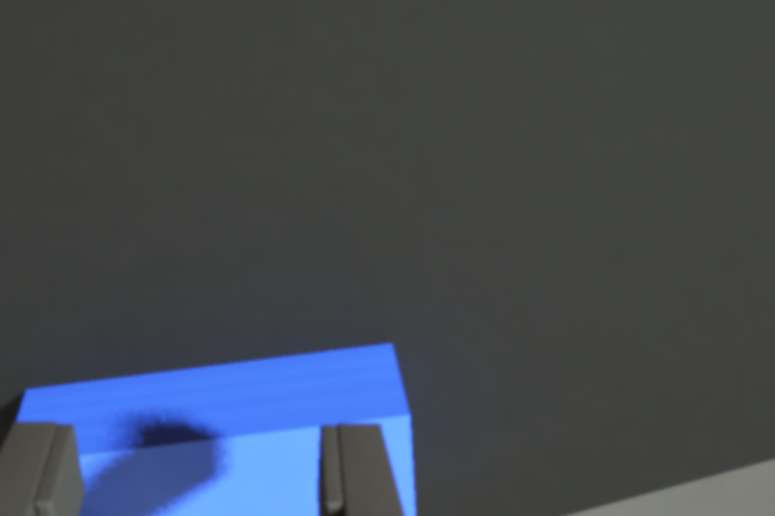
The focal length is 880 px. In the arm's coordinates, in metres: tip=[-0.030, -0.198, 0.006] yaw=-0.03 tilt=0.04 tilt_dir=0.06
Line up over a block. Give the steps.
Block: at (214, 463)
Spot straight below the gripper: (207, 295)
Offset right in the image ≈ 0.001 m
Offset up in the image ≈ -0.020 m
Image right, in the arm's axes = (cos(yaw), sin(yaw)) = (cos(-0.03), sin(-0.03)) = (1.000, -0.030)
Image up, in the arm's axes = (-sin(yaw), cos(yaw)) = (0.030, 1.000)
Move = offset right · image right + offset up · image up = 0.001 · (1.000, -0.030) + (-0.020) · (0.030, 1.000) = (0.000, -0.020) m
New position = tip + move = (-0.030, -0.198) + (0.000, -0.020) = (-0.030, -0.218) m
Distance to move = √(0.000² + (-0.020)²) = 0.02000 m
Already lined up (within 0.02 m)? 0.02000 ≥ 0.02, so no
